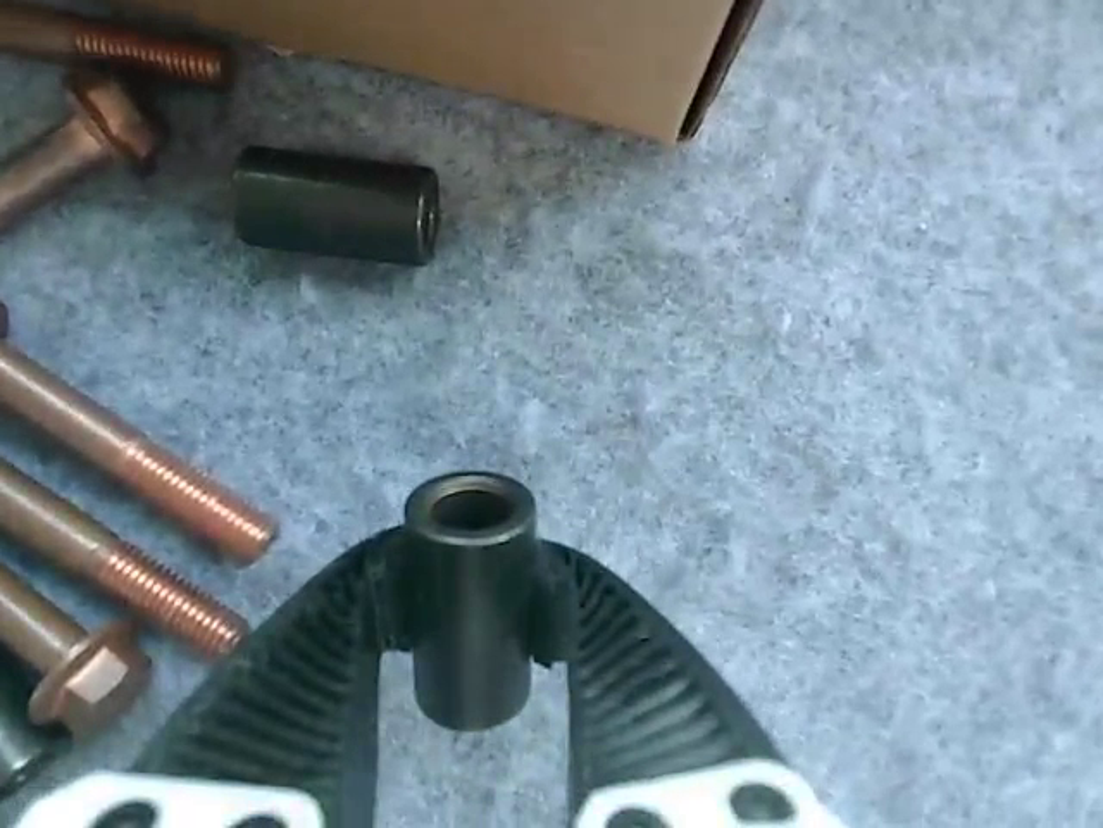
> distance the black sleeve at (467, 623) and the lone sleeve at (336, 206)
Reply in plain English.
distance from the black sleeve at (467, 623) to the lone sleeve at (336, 206) is roughly 7.7cm
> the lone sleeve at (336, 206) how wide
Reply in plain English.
From the image, the width of the lone sleeve at (336, 206) is estimated at 1.7cm.
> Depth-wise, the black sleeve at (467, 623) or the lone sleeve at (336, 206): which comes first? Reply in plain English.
Of the black sleeve at (467, 623) and the lone sleeve at (336, 206), the shallower in depth is the black sleeve.
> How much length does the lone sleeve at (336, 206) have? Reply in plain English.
The real-world length of the lone sleeve at (336, 206) comes to approximately 3.5cm.
